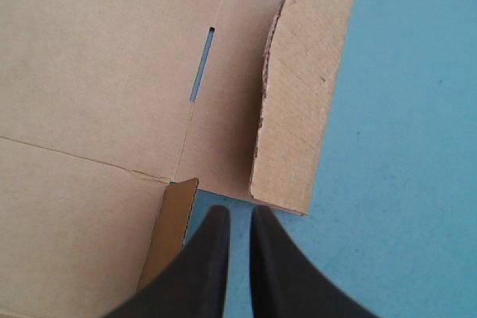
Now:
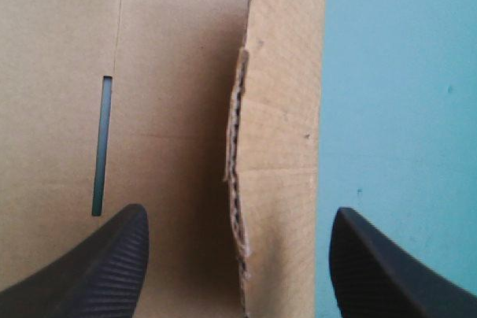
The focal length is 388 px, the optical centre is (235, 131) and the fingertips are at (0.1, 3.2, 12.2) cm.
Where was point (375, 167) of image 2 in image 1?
[373, 120]
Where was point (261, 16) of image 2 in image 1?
out of view
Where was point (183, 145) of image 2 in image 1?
[246, 73]
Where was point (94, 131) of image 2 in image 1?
[199, 56]
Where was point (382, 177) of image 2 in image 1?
[378, 128]
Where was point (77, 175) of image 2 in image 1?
[186, 76]
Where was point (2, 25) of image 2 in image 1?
out of view
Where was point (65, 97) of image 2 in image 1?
[188, 35]
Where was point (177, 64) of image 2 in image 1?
[251, 27]
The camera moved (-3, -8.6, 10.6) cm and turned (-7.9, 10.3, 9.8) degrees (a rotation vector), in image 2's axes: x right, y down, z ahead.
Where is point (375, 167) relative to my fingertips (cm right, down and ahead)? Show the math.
Match in image 1: (373, 120)
Lens distortion: small
With the camera's turn undone = (373, 120) rotated by (7.9, -10.3, -9.8) degrees = (292, 51)
Parallax in y = 51 - 167 = -116 px
Pixels from centre = 51 - 131 = -80 px
Depth = (focal length * move down - pixels from centre * move ahead) / parallax = (388 * (-8.6) - (-80) * 10.6) / (-116) = (-3336.8 - (-848)) / (-116) = -2488.8 / (-116) = 21.5 cm
Right of the camera = (x - centre x) * depth / focal length = (375 - 235) * 21.5 / 388 = 7.8 cm
Down from the camera = (y - centre y) * depth / focal length = (167 - 131) * 21.5 / 388 = 2.0 cm
From the fingertips = (right, down, depth) - fingertips = (7.8, 2.0, 21.5) - (0.1, 3.2, 12.2) = (7.7, -1.2, 9.3) cm
Between the fingers? no
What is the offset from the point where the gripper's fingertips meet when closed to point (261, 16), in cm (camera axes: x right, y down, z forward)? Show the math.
Match in image 1: out of view, so can't triangulate
Depth by eye: about 11.6 cm
Right of the camera = (x - centre x) * depth / focal length = (261 - 235) * 11.6 / 388 = 0.8 cm
Down from the camera = (y - centre y) * depth / focal length = (16 - 131) * 11.6 / 388 = -3.4 cm
From the fingertips = (right, down, depth) - fingertips = (0.8, -3.4, 11.6) - (0.1, 3.2, 12.2) = (0.7, -6.6, -0.6) cm
Between the fingers? no
